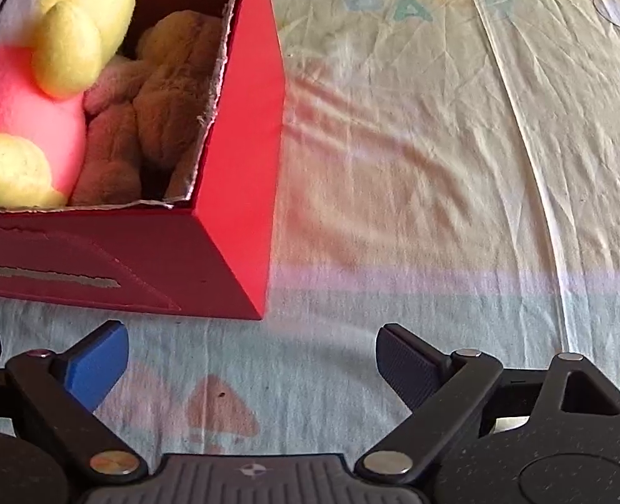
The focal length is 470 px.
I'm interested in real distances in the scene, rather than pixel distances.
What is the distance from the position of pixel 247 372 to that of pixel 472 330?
0.419ft

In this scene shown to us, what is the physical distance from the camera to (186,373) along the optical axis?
0.836 ft

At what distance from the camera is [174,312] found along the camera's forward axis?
0.867 ft

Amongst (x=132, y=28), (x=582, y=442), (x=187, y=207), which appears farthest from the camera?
(x=132, y=28)

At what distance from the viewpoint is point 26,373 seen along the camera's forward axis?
0.077 metres

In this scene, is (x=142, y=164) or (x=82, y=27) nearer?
(x=82, y=27)

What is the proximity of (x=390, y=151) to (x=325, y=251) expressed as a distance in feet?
0.274

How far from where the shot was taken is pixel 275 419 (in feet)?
0.792

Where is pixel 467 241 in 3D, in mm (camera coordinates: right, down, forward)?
(96, -5, 272)

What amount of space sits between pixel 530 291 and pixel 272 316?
0.503 ft

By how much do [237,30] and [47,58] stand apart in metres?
0.085

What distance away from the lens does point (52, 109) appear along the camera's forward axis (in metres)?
0.177

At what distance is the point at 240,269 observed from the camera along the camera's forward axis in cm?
21.2

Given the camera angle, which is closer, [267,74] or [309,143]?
[267,74]

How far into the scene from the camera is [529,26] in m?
0.344

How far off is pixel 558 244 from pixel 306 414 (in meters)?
0.182

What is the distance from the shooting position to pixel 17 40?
0.546 feet

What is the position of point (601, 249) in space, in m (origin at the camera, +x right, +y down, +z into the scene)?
(0.189, 0.002, 0.258)

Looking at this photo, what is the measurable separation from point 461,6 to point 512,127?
0.467 ft

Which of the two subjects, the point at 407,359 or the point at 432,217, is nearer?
the point at 407,359

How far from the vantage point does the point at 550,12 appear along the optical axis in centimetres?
35.1

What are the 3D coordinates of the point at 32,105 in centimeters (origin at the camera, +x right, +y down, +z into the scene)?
(-12.0, -6.3, 17.0)

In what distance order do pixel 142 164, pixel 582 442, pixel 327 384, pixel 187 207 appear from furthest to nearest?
pixel 327 384, pixel 142 164, pixel 187 207, pixel 582 442
